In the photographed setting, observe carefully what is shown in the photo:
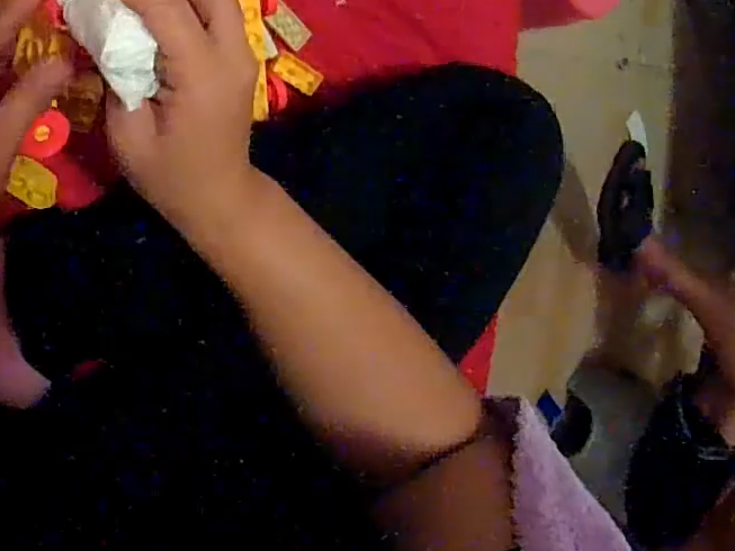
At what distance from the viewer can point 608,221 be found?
1716 millimetres

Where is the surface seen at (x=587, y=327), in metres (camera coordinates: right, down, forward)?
(0.619, 0.150, 1.848)

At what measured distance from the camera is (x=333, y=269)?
32.7 cm

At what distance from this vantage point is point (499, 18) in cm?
52.0

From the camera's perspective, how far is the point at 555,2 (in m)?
0.898

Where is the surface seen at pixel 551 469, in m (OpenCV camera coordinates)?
(0.097, 0.093, 0.329)

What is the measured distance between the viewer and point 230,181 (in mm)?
288

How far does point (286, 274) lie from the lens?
0.316 m

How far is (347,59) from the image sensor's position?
1.495ft

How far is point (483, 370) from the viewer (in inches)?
24.77

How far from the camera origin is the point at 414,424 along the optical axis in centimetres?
34.0
